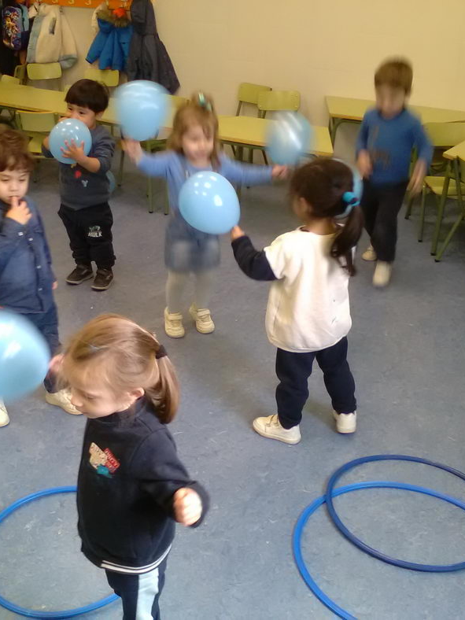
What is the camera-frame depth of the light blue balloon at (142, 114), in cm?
313.3
